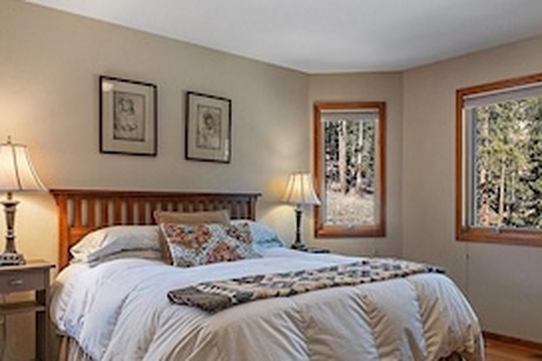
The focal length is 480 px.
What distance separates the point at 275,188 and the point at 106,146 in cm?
155

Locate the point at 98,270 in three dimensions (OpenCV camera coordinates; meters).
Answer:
(-0.97, 0.53, 3.01)

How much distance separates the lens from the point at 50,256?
11.8ft

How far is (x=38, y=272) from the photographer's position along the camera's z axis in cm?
316

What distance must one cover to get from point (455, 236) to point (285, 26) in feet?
7.58

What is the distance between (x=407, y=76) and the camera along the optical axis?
15.3 feet

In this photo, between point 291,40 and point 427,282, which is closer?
point 427,282

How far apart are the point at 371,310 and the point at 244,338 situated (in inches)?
27.2

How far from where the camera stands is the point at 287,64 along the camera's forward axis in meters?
4.74

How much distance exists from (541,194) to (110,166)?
3.36 m

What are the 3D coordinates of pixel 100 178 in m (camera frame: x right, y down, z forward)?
(-1.20, 0.00, 3.82)

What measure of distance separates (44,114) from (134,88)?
0.65 metres

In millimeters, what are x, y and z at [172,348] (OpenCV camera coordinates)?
(-346, 627, 1856)

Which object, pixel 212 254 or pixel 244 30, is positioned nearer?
pixel 212 254

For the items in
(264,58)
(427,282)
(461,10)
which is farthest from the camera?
(264,58)

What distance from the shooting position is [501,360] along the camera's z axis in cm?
330

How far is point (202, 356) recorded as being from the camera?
1772 mm

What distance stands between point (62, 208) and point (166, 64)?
138 cm

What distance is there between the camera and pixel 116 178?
389 cm

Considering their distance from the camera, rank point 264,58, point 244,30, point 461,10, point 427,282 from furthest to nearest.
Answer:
point 264,58 > point 244,30 > point 461,10 > point 427,282

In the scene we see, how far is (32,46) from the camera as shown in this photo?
3.58 metres

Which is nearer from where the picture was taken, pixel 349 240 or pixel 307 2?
pixel 307 2

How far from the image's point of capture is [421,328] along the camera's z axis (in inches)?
92.2
